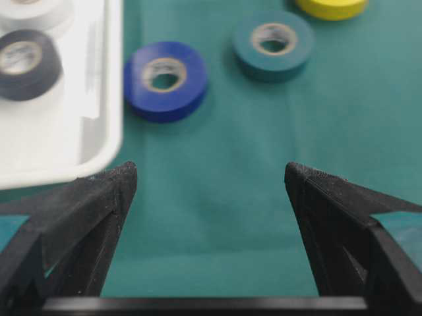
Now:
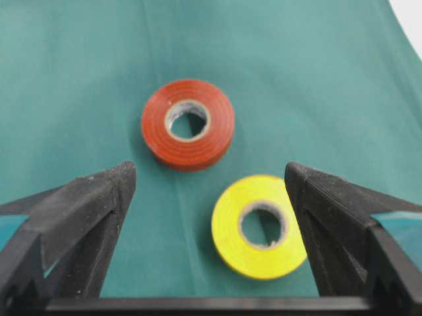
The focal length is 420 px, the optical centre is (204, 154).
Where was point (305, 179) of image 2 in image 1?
on the gripper
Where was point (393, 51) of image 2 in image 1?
out of view
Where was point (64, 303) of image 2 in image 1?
on the gripper
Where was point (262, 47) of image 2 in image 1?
out of view
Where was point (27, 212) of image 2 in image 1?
on the gripper
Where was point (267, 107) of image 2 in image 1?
out of view
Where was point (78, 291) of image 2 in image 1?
on the gripper
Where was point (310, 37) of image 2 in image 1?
out of view
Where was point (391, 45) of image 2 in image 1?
out of view
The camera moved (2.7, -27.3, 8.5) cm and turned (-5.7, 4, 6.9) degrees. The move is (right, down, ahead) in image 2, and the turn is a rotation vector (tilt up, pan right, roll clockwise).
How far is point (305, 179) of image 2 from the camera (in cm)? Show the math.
Same point in image 1: it moves with the camera, so can't triangulate
Depth ≈ 14.0 cm
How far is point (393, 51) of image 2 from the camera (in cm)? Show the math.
Same point in image 1: out of view, so can't triangulate
Depth ≈ 37.9 cm
